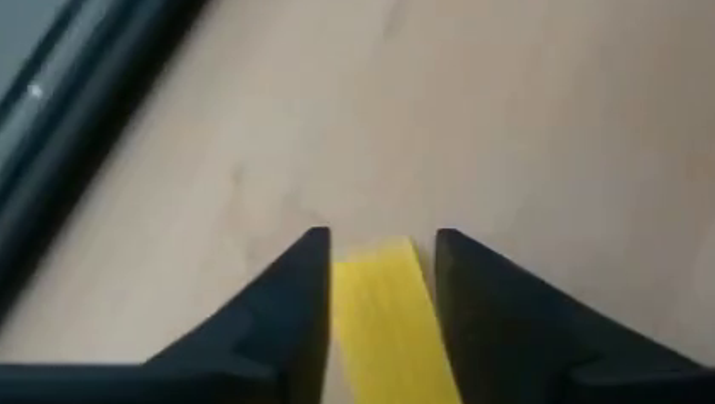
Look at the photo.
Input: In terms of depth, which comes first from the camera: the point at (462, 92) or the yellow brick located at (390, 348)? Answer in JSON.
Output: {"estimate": "yellow brick located at (390, 348)"}
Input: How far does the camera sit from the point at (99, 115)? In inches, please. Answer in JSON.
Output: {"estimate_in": 6.6}
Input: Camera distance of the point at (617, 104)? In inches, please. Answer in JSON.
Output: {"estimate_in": 5.5}
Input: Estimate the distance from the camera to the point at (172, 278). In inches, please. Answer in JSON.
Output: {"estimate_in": 6.3}
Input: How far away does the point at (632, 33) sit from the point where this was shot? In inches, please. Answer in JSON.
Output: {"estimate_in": 5.6}
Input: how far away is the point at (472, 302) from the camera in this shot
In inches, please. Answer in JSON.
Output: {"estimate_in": 3.4}
